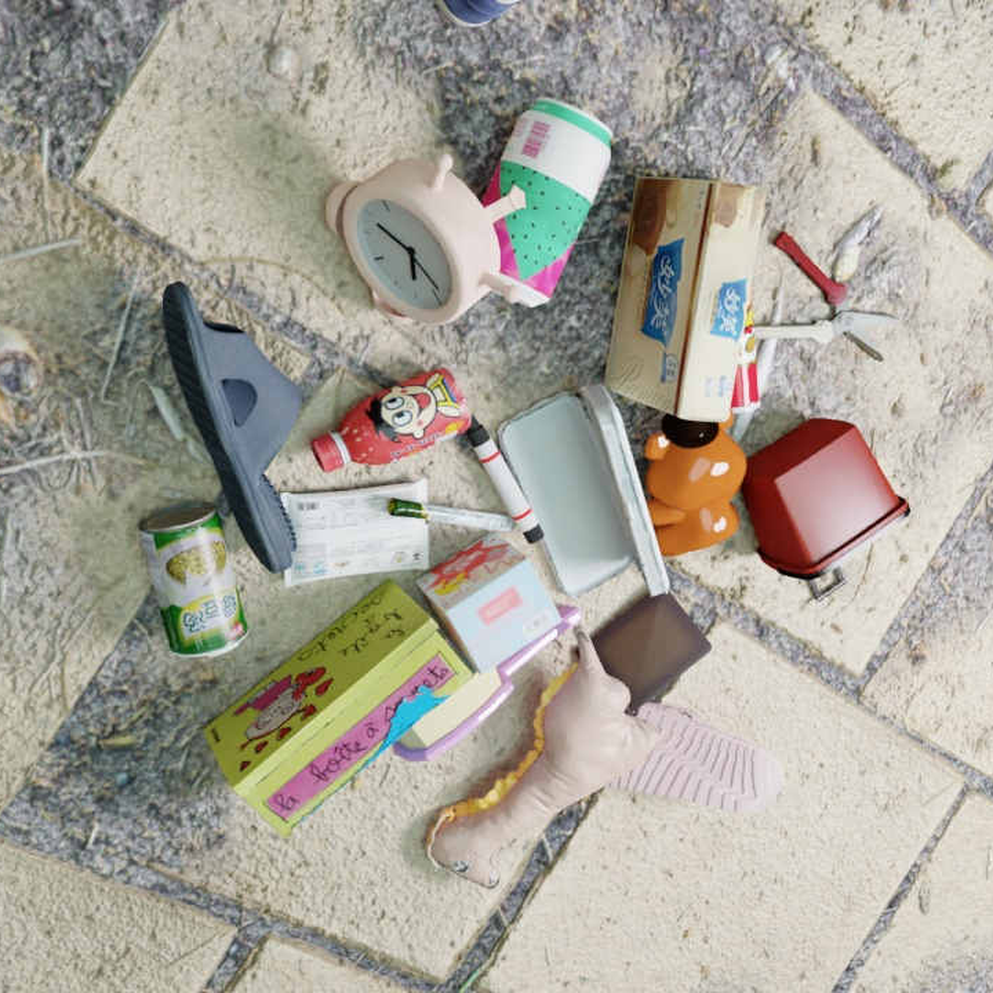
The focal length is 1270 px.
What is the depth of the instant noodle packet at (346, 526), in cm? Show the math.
Edges: (295, 539), (428, 526)
Real span across the view ≈ 12.1 cm
Span in pixels = √((428 - 295)² + (539 - 526)²) = 134 px
Distance from the camera = focal length × real span / span in pixels = 1270 × 12.1 / 134 = 114.7 cm
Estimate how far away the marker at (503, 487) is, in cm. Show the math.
Edges: (471, 423), (537, 542)
Real span across the view ≈ 12.8 cm
Span in pixels = √((537 - 471)² + (542 - 423)²) = 136 px
Distance from the camera = focal length × real span / span in pixels = 1270 × 12.8 / 136 = 119.5 cm
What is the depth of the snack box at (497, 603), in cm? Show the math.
Edges: (459, 550), (522, 649)
Real span across the view ≈ 10.9 cm
Span in pixels = √((522 - 459)² + (649 - 550)²) = 117 px
Distance from the camera = focal length × real span / span in pixels = 1270 × 10.9 / 117 = 118.3 cm
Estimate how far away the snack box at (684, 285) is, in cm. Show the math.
Edges: (707, 180), (672, 415)
Real span across the view ≈ 21.7 cm
Span in pixels = √((707 - 672)² + (415 - 180)²) = 238 px
Distance from the camera = focal length × real span / span in pixels = 1270 × 21.7 / 238 = 115.8 cm
